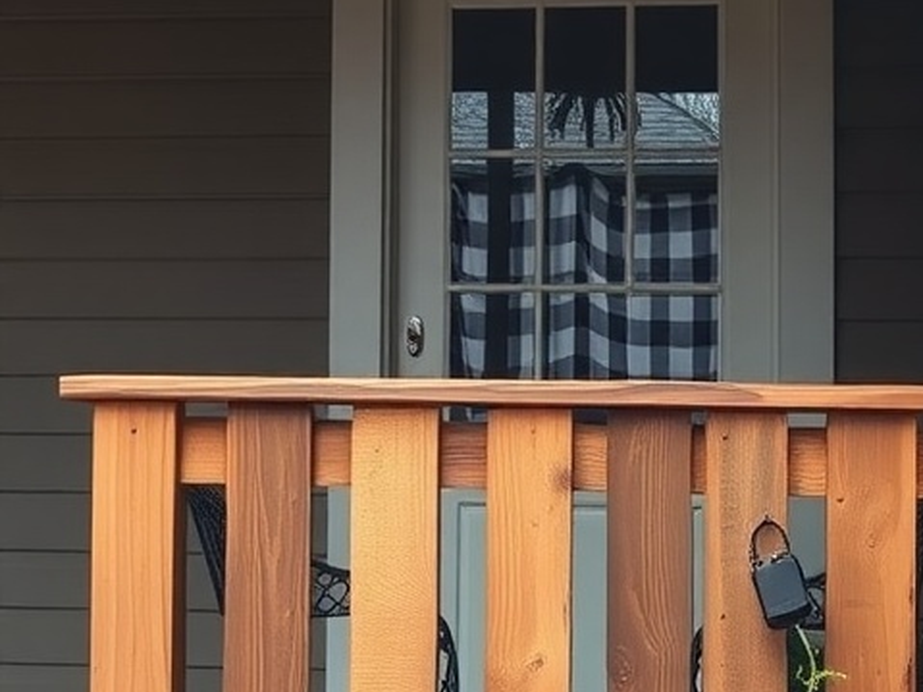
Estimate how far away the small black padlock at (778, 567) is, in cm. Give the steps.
Edge pixels: (762, 518), (800, 628)
Actual size ≈ 14.0 cm
Size in pixels = √((800 - 762)² + (628 - 518)²) = 116 px
Focal length ≈ 1720 px
Distance from the camera = focal length · actual size / size in pixels = 1720 · 14.0 / 116 = 207.6 cm
